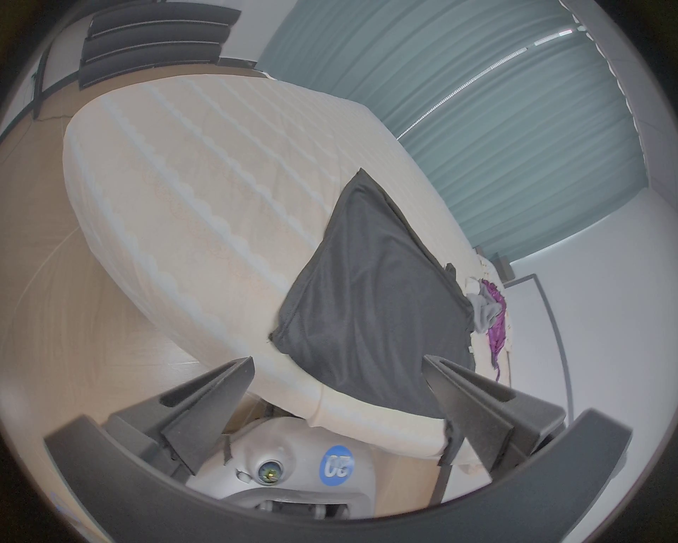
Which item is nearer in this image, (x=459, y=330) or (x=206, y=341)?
(x=206, y=341)

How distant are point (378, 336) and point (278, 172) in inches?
10.99

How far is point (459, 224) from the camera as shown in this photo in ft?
5.134

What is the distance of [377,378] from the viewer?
0.222 meters

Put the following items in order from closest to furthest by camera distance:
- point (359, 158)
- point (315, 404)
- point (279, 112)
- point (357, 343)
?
point (315, 404) → point (357, 343) → point (279, 112) → point (359, 158)

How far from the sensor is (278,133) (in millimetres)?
281

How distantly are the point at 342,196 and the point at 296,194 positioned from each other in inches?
3.64

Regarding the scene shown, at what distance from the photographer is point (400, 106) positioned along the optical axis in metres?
1.100

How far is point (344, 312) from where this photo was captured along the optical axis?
0.224 m

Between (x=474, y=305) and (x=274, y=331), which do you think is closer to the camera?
(x=274, y=331)

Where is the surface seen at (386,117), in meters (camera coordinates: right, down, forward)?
(0.392, -1.264, 1.198)

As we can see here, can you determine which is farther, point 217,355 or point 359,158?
point 359,158

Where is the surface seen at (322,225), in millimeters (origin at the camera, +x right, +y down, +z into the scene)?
(-24, -67, 263)

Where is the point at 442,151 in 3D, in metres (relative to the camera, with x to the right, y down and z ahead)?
(0.843, -0.985, 1.207)

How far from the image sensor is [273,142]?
0.858 ft

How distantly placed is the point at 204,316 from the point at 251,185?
0.165m

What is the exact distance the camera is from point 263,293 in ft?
0.580

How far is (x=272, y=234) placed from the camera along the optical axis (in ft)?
0.672

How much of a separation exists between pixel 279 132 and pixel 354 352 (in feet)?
1.280

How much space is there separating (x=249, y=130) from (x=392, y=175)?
495 millimetres

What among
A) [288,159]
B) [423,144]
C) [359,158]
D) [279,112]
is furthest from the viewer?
[423,144]

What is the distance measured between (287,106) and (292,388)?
1.816ft

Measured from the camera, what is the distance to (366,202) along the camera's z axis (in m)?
0.360
